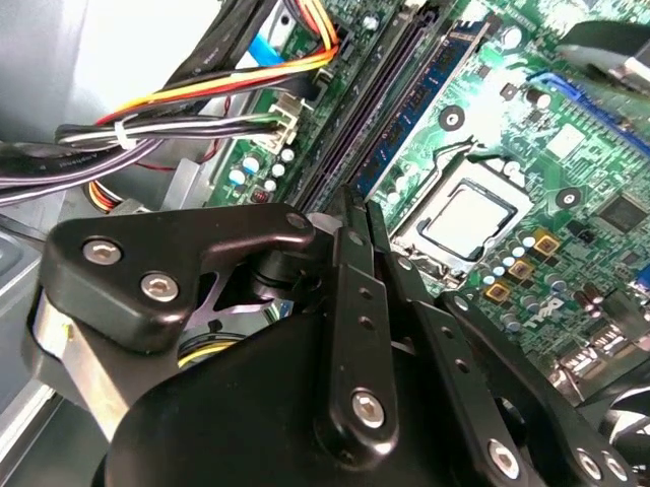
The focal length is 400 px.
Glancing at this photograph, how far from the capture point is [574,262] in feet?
0.720

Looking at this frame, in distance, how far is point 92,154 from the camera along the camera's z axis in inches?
5.61

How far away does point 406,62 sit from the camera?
0.166 metres

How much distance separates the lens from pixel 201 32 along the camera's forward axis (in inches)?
7.24

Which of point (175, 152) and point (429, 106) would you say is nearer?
point (429, 106)

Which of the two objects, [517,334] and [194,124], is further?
[517,334]

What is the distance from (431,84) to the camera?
16.1 cm

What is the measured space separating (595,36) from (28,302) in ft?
0.696

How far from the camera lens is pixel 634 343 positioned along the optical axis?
0.691 feet

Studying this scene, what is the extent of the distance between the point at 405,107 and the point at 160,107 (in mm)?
97

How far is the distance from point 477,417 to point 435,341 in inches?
0.79

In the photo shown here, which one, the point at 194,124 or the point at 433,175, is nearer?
the point at 194,124

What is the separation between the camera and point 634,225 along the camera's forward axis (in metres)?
0.204

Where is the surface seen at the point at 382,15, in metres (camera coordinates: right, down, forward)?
(0.024, -0.091, 0.161)

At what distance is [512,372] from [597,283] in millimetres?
165

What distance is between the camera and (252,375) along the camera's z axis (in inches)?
2.75

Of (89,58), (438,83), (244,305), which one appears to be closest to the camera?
(244,305)

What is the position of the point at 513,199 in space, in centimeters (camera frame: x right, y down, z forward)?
(9.3, -2.0, 19.6)

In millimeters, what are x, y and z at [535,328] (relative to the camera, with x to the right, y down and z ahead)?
(131, 54, 246)

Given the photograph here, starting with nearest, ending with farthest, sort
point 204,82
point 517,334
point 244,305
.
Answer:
point 244,305 < point 204,82 < point 517,334

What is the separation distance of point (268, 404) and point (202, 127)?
0.106 meters

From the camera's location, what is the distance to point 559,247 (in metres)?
0.215
